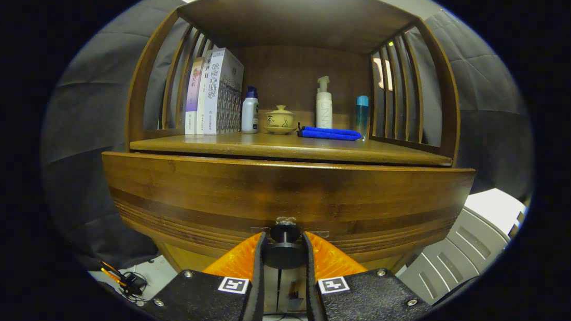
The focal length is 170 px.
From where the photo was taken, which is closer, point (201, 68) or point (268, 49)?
point (201, 68)

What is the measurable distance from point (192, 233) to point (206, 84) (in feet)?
1.134

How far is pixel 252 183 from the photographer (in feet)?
0.513

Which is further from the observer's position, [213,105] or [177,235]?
[213,105]

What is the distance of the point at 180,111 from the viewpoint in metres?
0.337

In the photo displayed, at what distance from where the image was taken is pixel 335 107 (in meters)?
0.511

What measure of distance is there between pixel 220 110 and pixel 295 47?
0.380m

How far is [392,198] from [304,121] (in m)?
0.416

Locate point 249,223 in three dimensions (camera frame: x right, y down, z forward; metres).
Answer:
(-0.038, 0.076, 0.165)

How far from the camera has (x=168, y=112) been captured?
295mm

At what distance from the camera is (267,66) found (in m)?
0.483

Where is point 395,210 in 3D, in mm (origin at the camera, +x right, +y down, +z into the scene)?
(130, 66, 160)

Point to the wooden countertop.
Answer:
(290, 148)

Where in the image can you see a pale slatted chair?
[466, 251]

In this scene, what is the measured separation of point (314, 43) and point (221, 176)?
56.6cm

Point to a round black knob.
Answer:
(284, 246)

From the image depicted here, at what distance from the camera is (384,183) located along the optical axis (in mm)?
153

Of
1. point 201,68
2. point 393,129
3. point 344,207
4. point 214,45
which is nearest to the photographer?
point 344,207

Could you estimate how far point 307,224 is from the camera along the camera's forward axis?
0.538ft

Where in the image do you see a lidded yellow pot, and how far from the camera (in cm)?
(280, 119), 40.3 cm

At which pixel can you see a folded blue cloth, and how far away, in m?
(329,134), 0.366 m

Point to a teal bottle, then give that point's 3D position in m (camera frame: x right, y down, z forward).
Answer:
[362, 114], at (0.212, -0.148, 0.422)

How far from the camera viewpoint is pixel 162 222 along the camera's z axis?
0.561 feet
